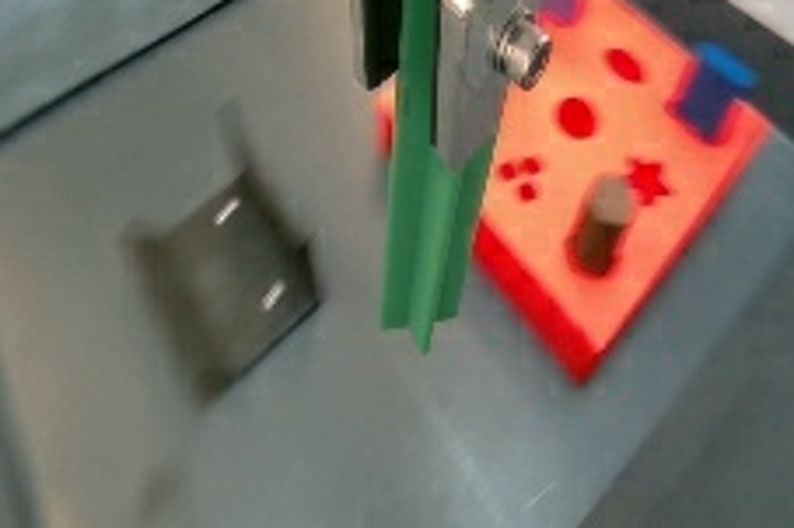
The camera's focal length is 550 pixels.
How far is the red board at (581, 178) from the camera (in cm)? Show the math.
Real size: about 23.5 cm
Edges: (501, 286), (680, 48)
Size in pixels = sqrt((680 - 501)^2 + (286 - 48)^2) = 298 px
Distance from the camera = focal length * real size / size in pixels = 550 * 23.5 / 298 = 43.4 cm
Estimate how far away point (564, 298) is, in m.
0.379
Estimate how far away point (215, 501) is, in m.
0.369
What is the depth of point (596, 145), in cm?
43.7
